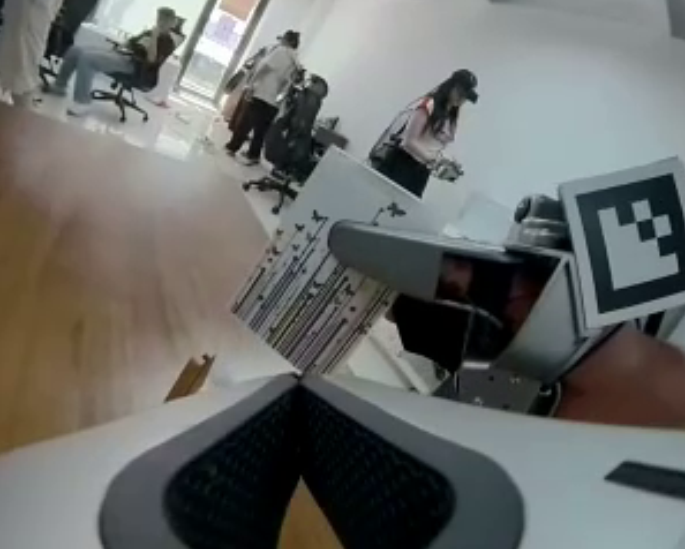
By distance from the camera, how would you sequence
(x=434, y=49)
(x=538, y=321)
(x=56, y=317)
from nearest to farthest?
(x=538, y=321) < (x=56, y=317) < (x=434, y=49)

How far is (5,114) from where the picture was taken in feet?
1.430

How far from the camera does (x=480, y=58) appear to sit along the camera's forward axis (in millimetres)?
2949

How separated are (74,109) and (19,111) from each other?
2.520 meters

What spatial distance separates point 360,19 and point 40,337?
17.692ft

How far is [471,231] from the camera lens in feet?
5.836

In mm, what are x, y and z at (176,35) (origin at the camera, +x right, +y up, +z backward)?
(-1528, 2163, -2502)

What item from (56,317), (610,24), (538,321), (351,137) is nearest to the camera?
(538,321)

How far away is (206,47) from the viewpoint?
13.783 ft

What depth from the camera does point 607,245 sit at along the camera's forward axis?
13.4 cm

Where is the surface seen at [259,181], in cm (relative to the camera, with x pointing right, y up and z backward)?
(-77.2, 85.7, -309.5)

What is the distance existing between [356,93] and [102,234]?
4366 mm

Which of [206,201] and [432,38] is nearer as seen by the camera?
[206,201]

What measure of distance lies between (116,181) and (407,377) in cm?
176.6

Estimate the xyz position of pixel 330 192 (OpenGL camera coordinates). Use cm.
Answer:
(-0.7, 5.2, -22.0)

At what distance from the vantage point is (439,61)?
3.279 metres

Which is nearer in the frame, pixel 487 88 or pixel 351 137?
pixel 487 88

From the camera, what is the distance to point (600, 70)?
7.273 feet

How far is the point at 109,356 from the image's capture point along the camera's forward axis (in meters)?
0.282

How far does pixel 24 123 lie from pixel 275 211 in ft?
8.194

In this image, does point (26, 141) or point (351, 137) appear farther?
point (351, 137)

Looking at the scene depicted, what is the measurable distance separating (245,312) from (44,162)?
47.6 cm

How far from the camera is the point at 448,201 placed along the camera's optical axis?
10.392 ft
